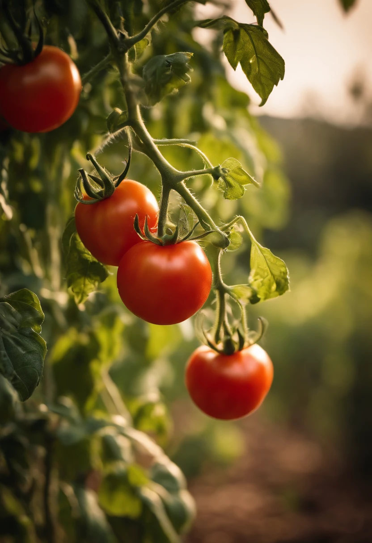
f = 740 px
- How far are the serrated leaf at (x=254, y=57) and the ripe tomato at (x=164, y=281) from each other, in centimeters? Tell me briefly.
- roughly 17.1 centimetres
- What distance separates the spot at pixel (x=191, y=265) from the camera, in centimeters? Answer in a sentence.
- I'd say 45.4 centimetres.
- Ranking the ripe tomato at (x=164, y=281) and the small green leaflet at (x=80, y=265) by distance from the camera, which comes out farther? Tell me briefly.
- the small green leaflet
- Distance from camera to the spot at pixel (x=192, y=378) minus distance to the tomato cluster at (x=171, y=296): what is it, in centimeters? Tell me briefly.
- Around 11.9 centimetres deeper.
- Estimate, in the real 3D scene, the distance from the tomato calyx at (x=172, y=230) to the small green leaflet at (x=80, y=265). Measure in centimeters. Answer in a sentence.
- It comes to 7.9 centimetres.
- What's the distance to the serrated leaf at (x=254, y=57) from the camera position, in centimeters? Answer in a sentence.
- It's about 50.2 centimetres away.
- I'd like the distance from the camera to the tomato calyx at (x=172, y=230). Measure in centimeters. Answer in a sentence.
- It's about 48.7 centimetres away.
